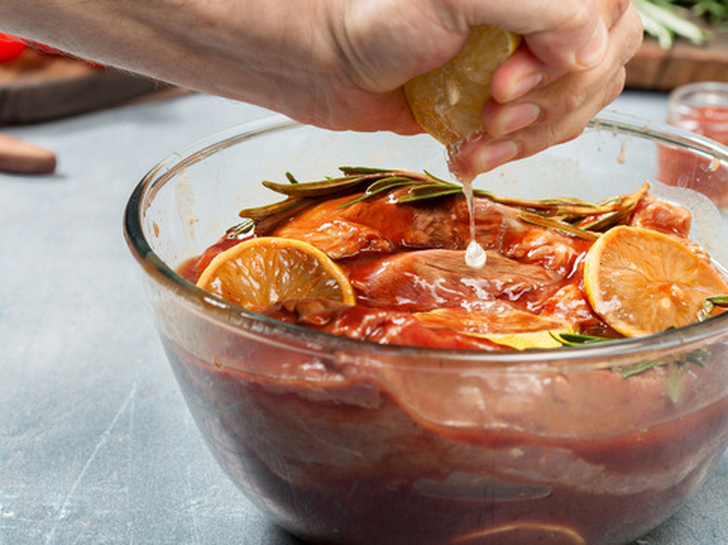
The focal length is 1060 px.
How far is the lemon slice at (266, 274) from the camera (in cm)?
171.5
